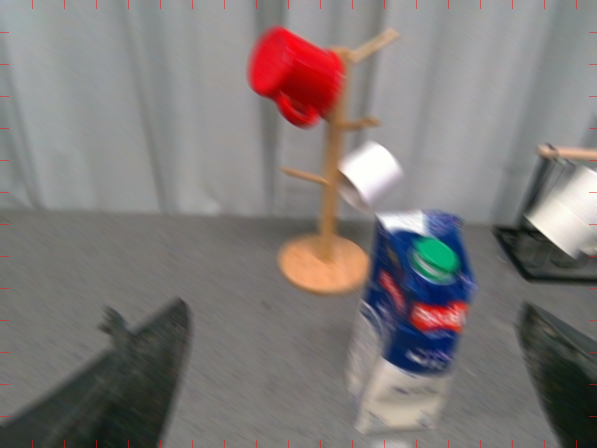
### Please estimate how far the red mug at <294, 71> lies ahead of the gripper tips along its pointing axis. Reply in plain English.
Looking down the gripper's axis, the fingertips are behind the red mug at <294, 71> by 32.2 cm.

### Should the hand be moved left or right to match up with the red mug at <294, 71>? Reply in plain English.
Measured against the claw, the red mug at <294, 71> lies left.

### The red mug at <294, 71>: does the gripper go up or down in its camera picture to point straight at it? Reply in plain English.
As shown by the wrist cam, the gripper reaches the red mug at <294, 71> in aim by moving up.

